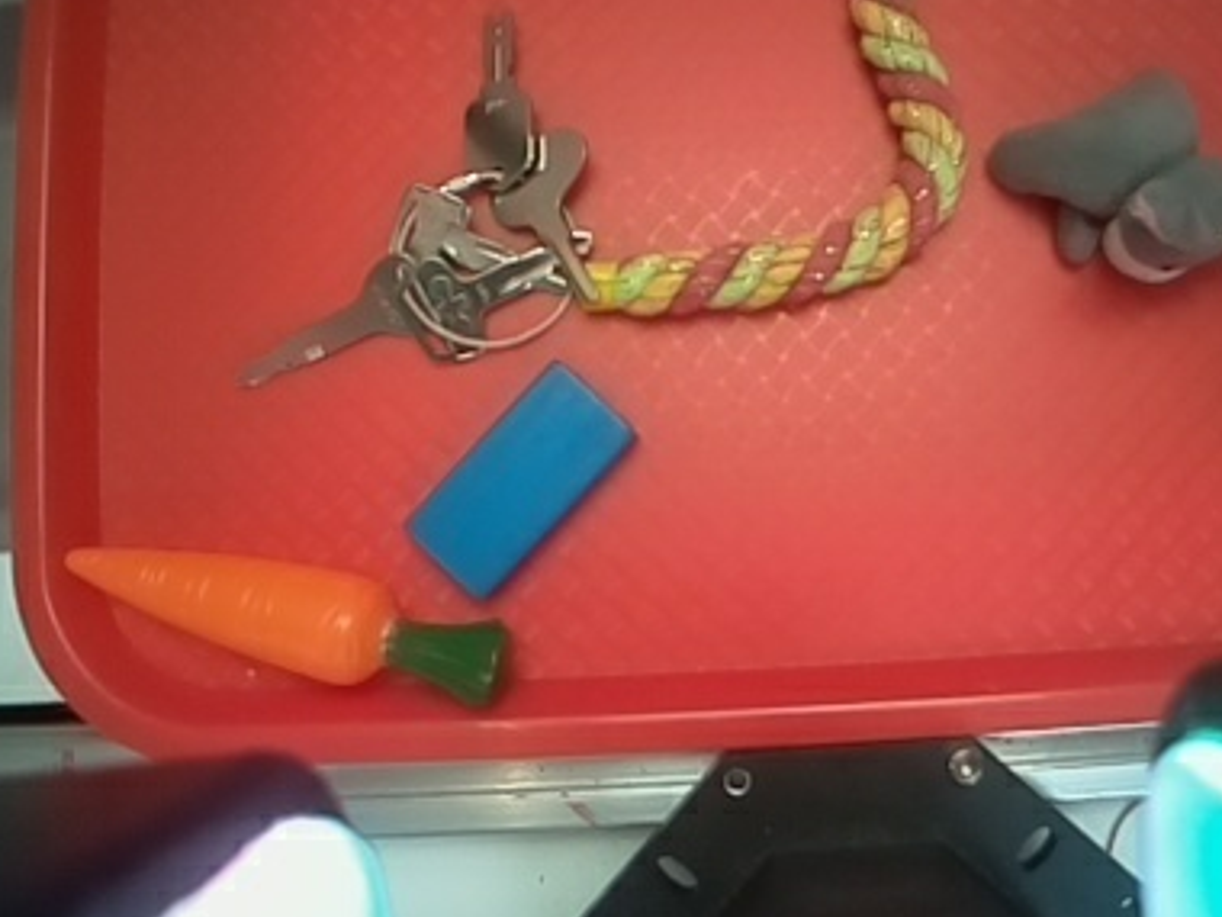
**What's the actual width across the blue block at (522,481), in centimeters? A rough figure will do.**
3 cm

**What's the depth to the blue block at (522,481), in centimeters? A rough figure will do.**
27 cm

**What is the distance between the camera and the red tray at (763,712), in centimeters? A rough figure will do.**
26 cm

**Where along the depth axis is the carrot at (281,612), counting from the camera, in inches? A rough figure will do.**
10 in

